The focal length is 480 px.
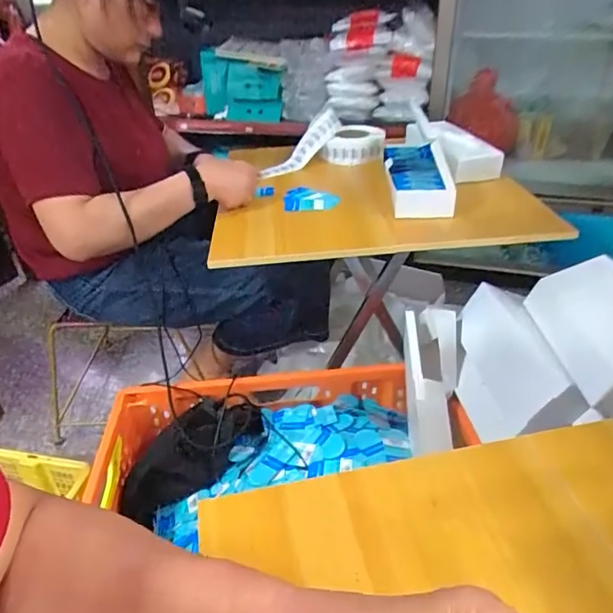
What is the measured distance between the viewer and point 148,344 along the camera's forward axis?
141.7 cm

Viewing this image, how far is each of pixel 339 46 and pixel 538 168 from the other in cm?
74.8

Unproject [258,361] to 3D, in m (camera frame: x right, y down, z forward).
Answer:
(-0.121, 0.138, 1.220)

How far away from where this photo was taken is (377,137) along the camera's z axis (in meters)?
1.086

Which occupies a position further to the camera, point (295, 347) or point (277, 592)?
point (295, 347)

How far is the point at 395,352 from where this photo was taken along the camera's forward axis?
43.91 inches

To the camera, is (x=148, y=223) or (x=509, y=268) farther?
(x=509, y=268)

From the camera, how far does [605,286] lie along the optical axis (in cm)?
67.7

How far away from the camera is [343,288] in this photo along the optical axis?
1218 mm

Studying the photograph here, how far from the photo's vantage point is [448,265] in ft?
5.059

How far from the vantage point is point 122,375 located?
137.2 centimetres

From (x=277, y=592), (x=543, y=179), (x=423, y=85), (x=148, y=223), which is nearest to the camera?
(x=277, y=592)

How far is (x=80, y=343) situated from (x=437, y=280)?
1.100 m

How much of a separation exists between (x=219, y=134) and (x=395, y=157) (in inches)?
37.07

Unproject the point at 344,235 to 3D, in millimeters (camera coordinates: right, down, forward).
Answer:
(71, -132, 895)

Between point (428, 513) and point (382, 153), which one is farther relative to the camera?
point (382, 153)

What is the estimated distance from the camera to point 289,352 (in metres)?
1.183

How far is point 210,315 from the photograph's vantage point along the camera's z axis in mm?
945

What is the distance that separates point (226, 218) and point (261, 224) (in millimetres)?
70

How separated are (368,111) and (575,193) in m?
0.684

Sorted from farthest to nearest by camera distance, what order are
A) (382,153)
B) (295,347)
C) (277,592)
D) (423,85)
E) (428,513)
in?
(423,85) > (295,347) > (382,153) > (428,513) > (277,592)

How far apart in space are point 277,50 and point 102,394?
1.132 m

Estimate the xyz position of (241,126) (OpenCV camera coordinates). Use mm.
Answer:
(-219, -613, 1642)
